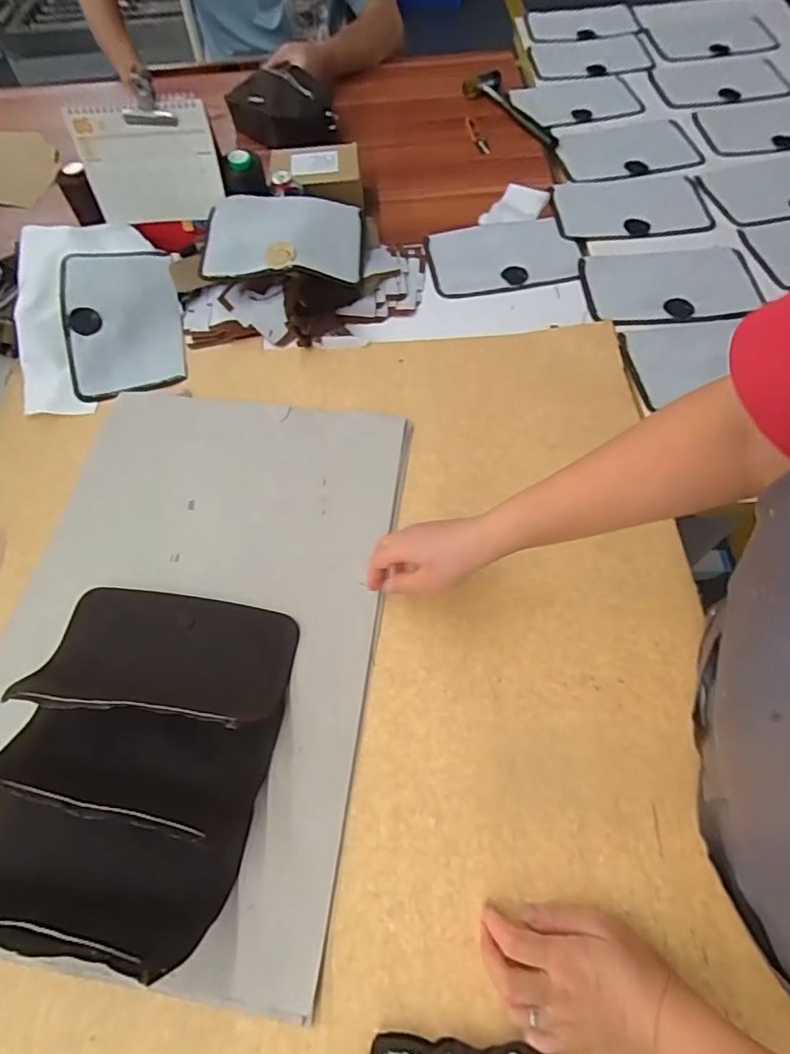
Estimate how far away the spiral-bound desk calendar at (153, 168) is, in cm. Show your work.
Opposite edges: (80, 160), (219, 161)
Real size ≈ 18.3 cm
Size in pixels = √((219 − 80)² + (161 − 160)²) = 139 px
Focal length ≈ 530 px
Distance = focal length × real size ÷ size in pixels = 530 × 18.3 ÷ 139 = 69.8 cm
